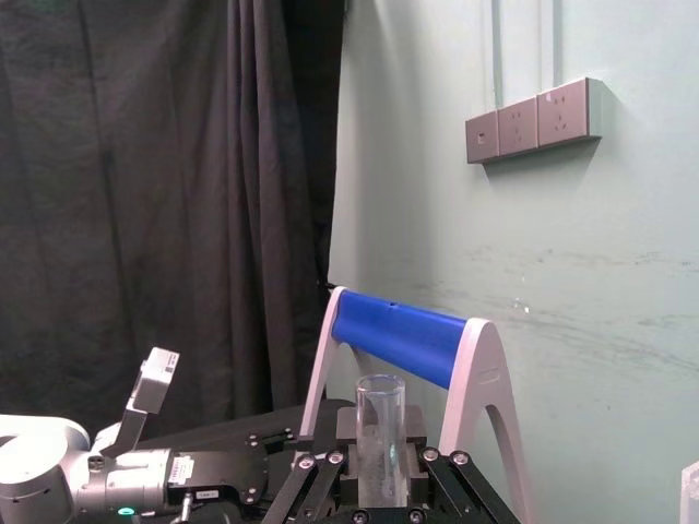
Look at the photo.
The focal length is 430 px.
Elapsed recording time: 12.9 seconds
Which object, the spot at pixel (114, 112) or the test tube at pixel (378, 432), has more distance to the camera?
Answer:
the spot at pixel (114, 112)
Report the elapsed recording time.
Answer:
The elapsed recording time is 12.9 seconds.
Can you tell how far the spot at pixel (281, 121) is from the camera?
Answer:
approx. 1001mm
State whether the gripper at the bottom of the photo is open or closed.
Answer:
The gripper appears to be closed around a clear cylinder.
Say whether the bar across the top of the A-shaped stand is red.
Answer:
No, the bar is not red.
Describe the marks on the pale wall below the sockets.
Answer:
Faint dark horizontal scuffs
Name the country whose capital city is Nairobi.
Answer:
Kenya
